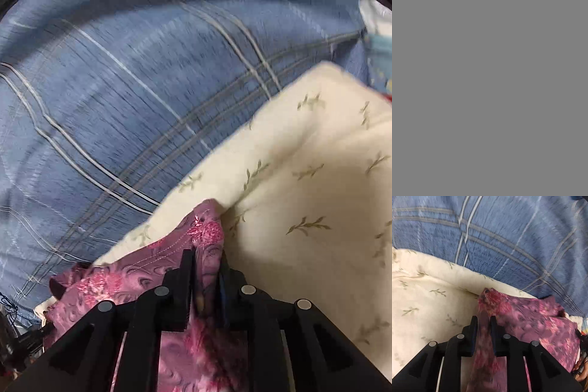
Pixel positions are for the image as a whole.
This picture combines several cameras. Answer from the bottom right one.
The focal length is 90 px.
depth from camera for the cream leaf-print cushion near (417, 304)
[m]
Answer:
approx. 0.098 m
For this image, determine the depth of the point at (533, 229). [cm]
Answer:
approx. 8.7 cm
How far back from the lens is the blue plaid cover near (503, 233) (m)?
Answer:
approx. 0.094 m
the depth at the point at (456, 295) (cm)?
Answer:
approx. 13.2 cm
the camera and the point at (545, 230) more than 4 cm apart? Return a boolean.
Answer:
true
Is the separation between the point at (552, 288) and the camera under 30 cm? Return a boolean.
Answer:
true
